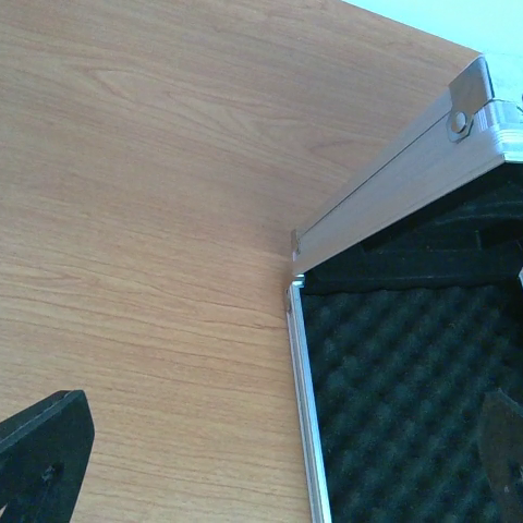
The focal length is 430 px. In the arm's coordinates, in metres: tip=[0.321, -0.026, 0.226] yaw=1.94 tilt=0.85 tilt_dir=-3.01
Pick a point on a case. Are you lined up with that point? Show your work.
Case: at (411, 315)
Where the gripper would land if lowered vertically: (205, 428)
Error right in the picture: about 0.153 m
Error up in the picture: about 0.083 m
Picture right, in the arm's axes = (cos(yaw), sin(yaw)) = (cos(1.94), sin(1.94)) = (-0.361, 0.933)
Picture up, in the arm's axes = (-sin(yaw), cos(yaw)) = (-0.933, -0.361)
Move = error right * picture right + error up * picture up = 0.153 * (-0.361, 0.933) + 0.083 * (-0.933, -0.361) = (-0.133, 0.113) m
New position = tip + move = (0.321, -0.026) + (-0.133, 0.113) = (0.188, 0.087) m
Length of the move = sqrt((-0.133)^2 + 0.113^2) = 0.175 m
Lined up (within 0.02 m)? 0.175 >= 0.02, so no
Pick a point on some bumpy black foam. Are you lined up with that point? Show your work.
Bumpy black foam: at (406, 362)
Where the gripper would land if lowered vertically: (205, 428)
Error right in the picture: about 0.146 m
Error up in the picture: about 0.048 m
Picture right, in the arm's axes = (cos(yaw), sin(yaw)) = (cos(1.94), sin(1.94)) = (-0.361, 0.933)
Picture up, in the arm's axes = (-sin(yaw), cos(yaw)) = (-0.933, -0.361)
Move = error right * picture right + error up * picture up = 0.146 * (-0.361, 0.933) + 0.048 * (-0.933, -0.361) = (-0.097, 0.119) m
New position = tip + move = (0.321, -0.026) + (-0.097, 0.119) = (0.224, 0.093) m
Length of the move = sqrt((-0.097)^2 + 0.119^2) = 0.154 m
Lined up (within 0.02 m)? 0.154 >= 0.02, so no
